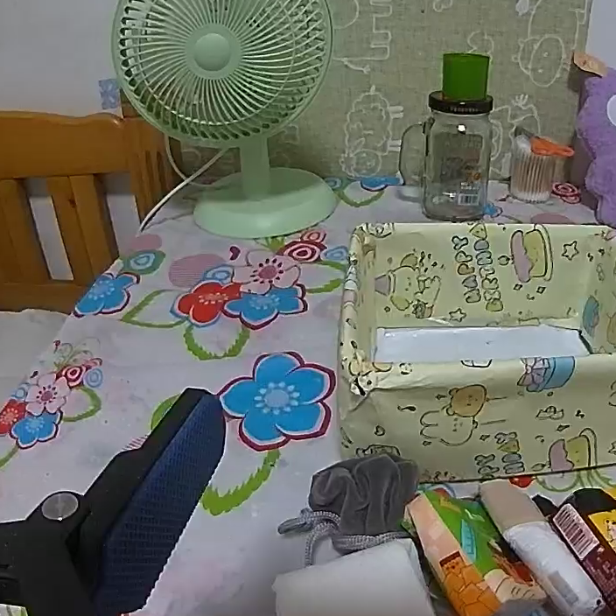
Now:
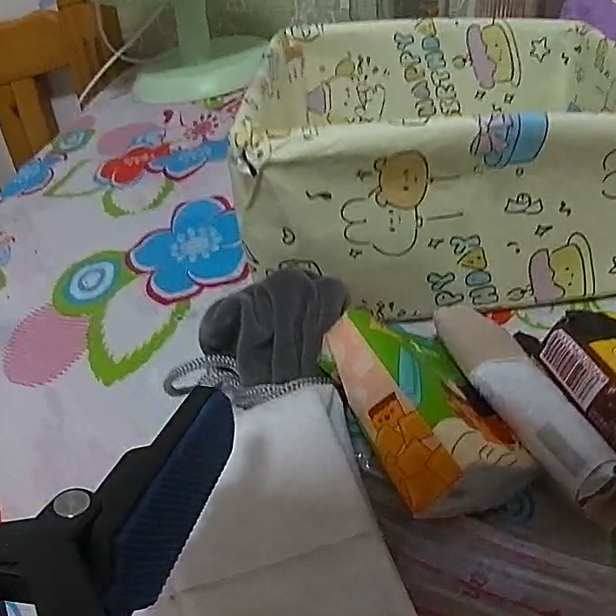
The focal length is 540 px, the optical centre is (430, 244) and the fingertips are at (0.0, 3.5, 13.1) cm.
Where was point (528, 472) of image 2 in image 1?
[540, 600]
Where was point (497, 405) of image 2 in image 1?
[522, 556]
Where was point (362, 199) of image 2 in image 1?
[437, 411]
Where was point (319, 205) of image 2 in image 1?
[406, 414]
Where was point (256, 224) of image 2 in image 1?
[355, 421]
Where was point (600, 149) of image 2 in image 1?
[610, 378]
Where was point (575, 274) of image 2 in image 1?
[583, 454]
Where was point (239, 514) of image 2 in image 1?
out of view
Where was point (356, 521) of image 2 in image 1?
out of view
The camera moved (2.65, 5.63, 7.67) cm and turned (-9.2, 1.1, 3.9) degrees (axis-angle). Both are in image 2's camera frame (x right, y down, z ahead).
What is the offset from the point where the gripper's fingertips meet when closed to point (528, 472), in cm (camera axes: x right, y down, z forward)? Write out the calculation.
In image 1: (540, 600)
Lens distortion: too large to triangulate
Depth by eye ~ 15.5 cm
Right of the camera ~ 3.0 cm
Down from the camera ~ 7.1 cm
From the fingertips = (right, down, depth) - fingertips = (3.0, 7.1, 15.5) - (0.0, 3.5, 13.1) = (3.0, 3.6, 2.4) cm
Is that point where the fingertips would close? no
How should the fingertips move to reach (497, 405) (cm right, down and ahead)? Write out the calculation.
In image 1: (522, 556)
Lens distortion: too large to triangulate
Depth by eye ~ 17.3 cm
Right of the camera ~ 2.3 cm
Down from the camera ~ 5.4 cm
From the fingertips = (right, down, depth) - fingertips = (2.3, 5.4, 17.3) - (0.0, 3.5, 13.1) = (2.3, 1.9, 4.2) cm
Is that point where the fingertips would close? no
